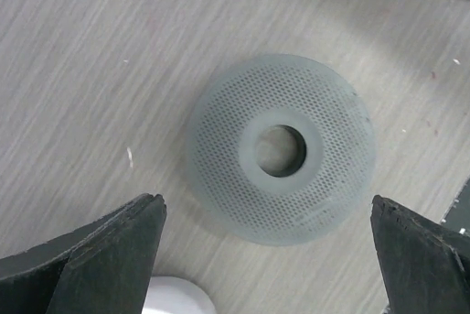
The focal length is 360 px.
<question>Is the gripper going to be short of the grey perforated round disc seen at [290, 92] even after moving 30 cm in the direction it points?</question>
<answer>No</answer>
<question>Should the TCP slide left or right to align with the grey perforated round disc?</question>
<answer>right</answer>
